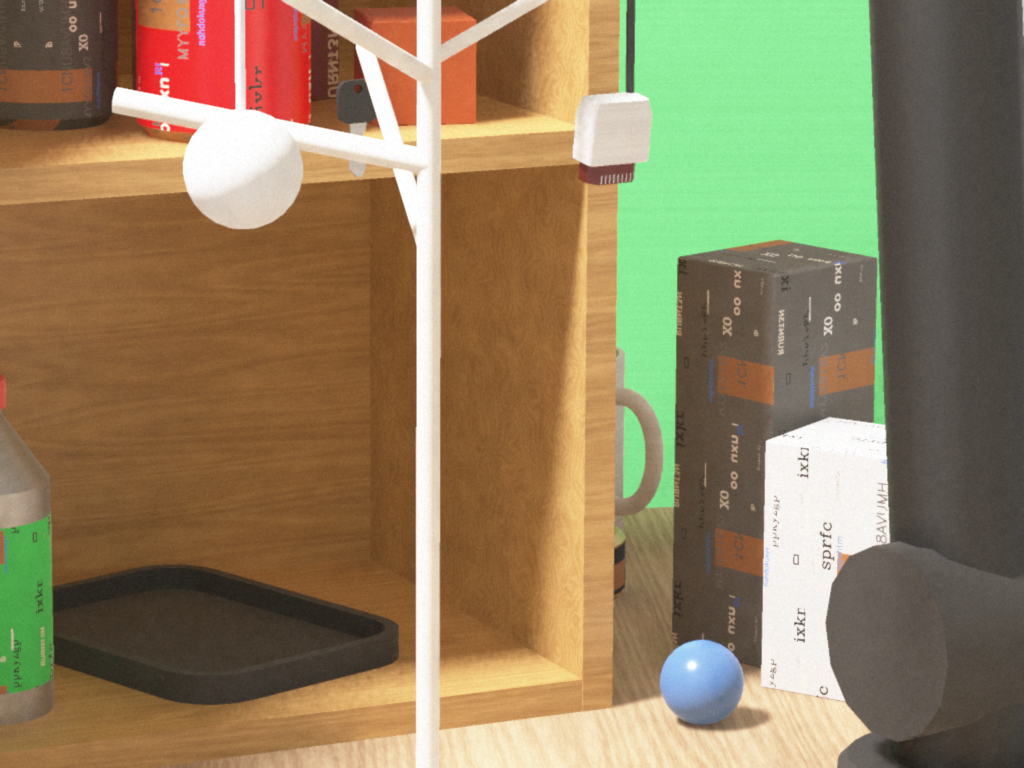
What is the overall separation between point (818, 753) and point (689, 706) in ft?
0.222

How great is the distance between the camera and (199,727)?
2.005 m

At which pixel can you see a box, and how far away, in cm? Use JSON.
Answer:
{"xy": [749, 389], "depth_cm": 214.3}

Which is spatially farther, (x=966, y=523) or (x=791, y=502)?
(x=791, y=502)

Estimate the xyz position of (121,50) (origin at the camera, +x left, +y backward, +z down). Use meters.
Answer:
(0.196, -2.193, -0.167)

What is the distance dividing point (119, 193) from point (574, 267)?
0.238 meters

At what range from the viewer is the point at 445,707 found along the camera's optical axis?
205.7cm

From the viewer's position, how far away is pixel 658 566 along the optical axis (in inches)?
92.93

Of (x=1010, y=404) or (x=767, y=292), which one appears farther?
(x=767, y=292)

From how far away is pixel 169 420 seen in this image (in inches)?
88.32

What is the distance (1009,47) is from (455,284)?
16.74 inches

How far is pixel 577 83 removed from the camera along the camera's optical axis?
2036mm

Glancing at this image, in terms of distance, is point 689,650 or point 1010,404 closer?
point 1010,404

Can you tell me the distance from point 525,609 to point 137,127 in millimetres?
312

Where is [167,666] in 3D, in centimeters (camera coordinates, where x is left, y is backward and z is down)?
(16.2, -205.2, 13.3)

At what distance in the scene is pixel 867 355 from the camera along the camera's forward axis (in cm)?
217.4

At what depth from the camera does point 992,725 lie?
186.9 cm

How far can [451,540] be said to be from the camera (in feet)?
7.255
